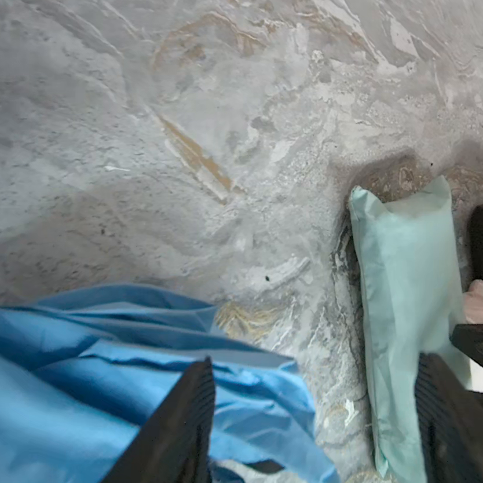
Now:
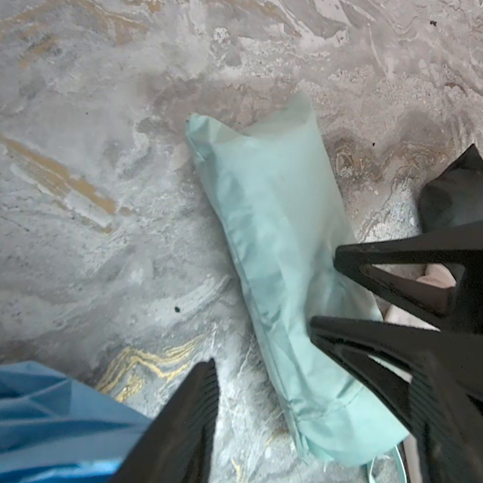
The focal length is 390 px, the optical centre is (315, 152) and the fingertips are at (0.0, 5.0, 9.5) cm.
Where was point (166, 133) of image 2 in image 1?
[271, 131]
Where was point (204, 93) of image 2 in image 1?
[301, 102]
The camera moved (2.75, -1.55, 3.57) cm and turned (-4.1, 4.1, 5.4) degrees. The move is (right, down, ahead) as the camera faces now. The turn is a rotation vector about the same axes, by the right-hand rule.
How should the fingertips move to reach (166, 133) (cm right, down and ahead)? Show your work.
In image 1: (271, 131)
Lens distortion: small
Without the rotation = (271, 131) rotated by (4.1, -4.1, -5.4) degrees = (239, 108)
Shift in x = 239 - 166 = 73 px
Pixels from centre = 239 - 315 = -76 px
Depth = (focal length * move right - pixels from centre * move ahead) / shift = (390 * 2.75 - (-76) * 3.57) / 73 = (1072.5 - (-271.32)) / 73 = 1343.82 / 73 = 18.4 cm
Right of the camera = (x - centre x) * depth / focal length = (166 - 315) * 18.4 / 390 = -7.0 cm
Down from the camera = (y - centre y) * depth / focal length = (133 - 152) * 18.4 / 390 = -0.9 cm
From the fingertips = (right, down, depth) - fingertips = (-7.0, -0.9, 18.4) - (0.0, 5.0, 9.5) = (-7.0, -5.9, 8.9) cm
Is that point where the fingertips would close? no
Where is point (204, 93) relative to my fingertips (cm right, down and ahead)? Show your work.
In image 1: (301, 102)
Lens distortion: small
Without the rotation = (301, 102) rotated by (4.1, -4.1, -5.4) degrees = (267, 76)
Shift in x = 267 - 204 = 63 px
Pixels from centre = 267 - 315 = -48 px
Depth = (focal length * move right - pixels from centre * move ahead) / shift = (390 * 2.75 - (-48) * 3.57) / 63 = (1072.5 - (-171.36)) / 63 = 1243.86 / 63 = 19.7 cm
Right of the camera ~ -5.6 cm
Down from the camera ~ -2.8 cm
From the fingertips = (right, down, depth) - fingertips = (-5.6, -2.8, 19.7) - (0.0, 5.0, 9.5) = (-5.6, -7.8, 10.2) cm
Is that point where the fingertips would close? no
